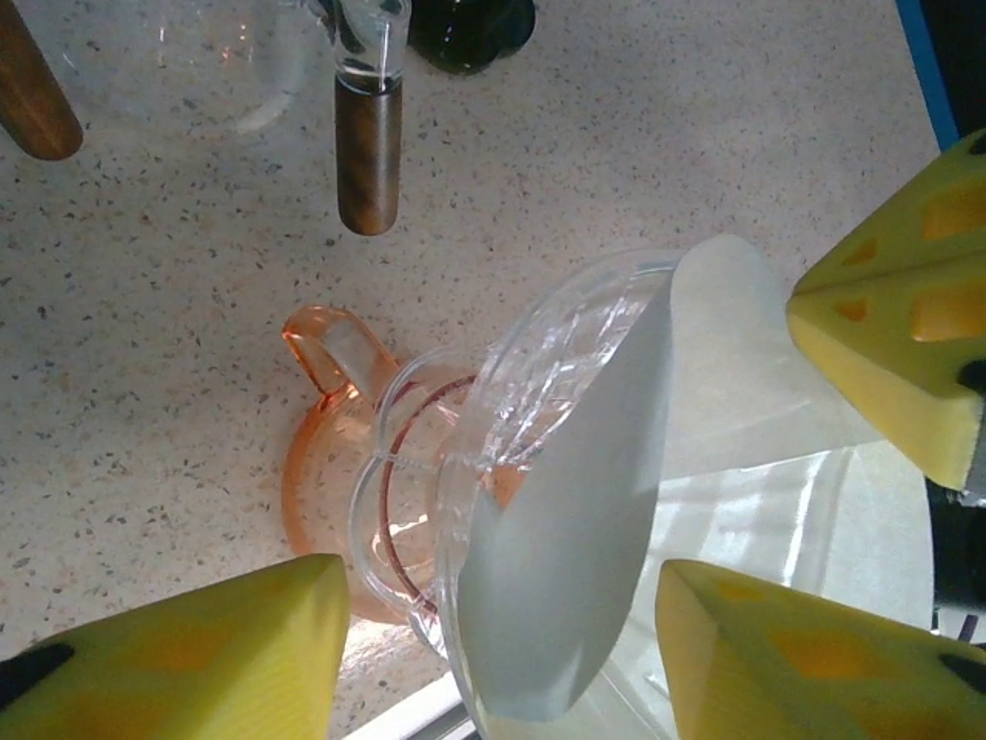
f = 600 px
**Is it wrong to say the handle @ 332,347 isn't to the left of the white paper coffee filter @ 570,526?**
yes

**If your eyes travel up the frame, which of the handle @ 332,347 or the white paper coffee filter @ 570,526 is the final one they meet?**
the handle

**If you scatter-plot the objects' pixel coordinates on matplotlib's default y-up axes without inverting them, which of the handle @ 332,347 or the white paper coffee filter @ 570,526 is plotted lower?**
the handle

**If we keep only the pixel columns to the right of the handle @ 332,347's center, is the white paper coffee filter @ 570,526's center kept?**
yes

